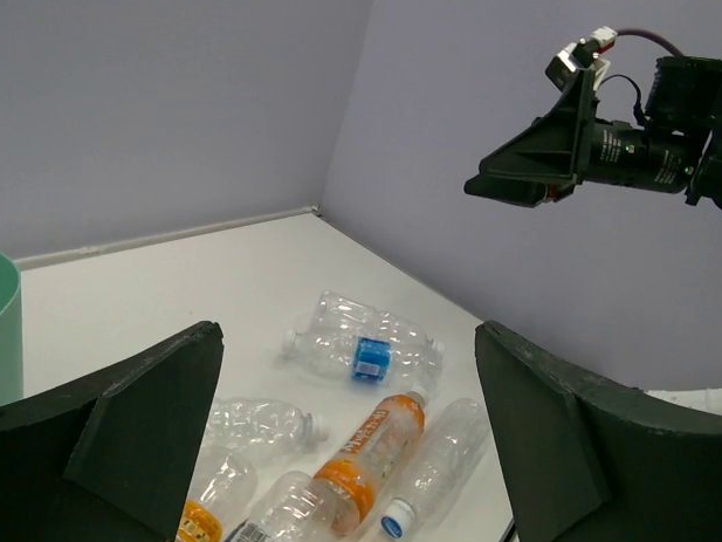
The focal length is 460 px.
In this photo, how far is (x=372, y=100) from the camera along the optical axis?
101.8 centimetres

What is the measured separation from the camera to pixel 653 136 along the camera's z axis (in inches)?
16.74

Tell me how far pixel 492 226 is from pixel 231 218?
54.3 cm

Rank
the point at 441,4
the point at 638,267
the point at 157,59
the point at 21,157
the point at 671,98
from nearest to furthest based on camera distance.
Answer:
the point at 671,98
the point at 21,157
the point at 157,59
the point at 638,267
the point at 441,4

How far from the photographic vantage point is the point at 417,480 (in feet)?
1.64

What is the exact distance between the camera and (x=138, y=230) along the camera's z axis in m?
0.83

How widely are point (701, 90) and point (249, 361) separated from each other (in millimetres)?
582

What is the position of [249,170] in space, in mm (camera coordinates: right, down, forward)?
(-230, -208, 952)

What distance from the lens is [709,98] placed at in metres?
0.40

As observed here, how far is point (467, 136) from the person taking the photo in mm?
898

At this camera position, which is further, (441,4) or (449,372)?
(441,4)

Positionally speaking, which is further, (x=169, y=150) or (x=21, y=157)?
(x=169, y=150)

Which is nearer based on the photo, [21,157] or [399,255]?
[21,157]

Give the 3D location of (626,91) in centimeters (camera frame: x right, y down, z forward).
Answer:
(42.0, -28.3, 71.3)

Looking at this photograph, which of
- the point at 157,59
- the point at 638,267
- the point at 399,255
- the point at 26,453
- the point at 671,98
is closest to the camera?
the point at 26,453

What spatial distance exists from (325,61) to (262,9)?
0.19m

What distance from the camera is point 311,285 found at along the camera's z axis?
84.0cm

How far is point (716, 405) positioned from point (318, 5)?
2.870 ft

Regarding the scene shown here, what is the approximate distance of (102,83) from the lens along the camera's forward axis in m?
0.66

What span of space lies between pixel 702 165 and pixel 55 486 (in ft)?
1.63

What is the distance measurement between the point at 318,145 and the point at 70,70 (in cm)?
54.2

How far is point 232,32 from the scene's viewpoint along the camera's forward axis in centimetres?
76.0

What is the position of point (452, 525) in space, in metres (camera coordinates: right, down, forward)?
(0.101, 0.281, 0.500)
